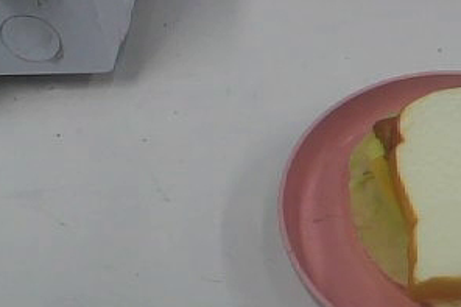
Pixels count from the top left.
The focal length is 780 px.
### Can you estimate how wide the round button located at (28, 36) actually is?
1.4 in.

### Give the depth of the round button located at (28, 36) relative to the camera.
19.2 in.

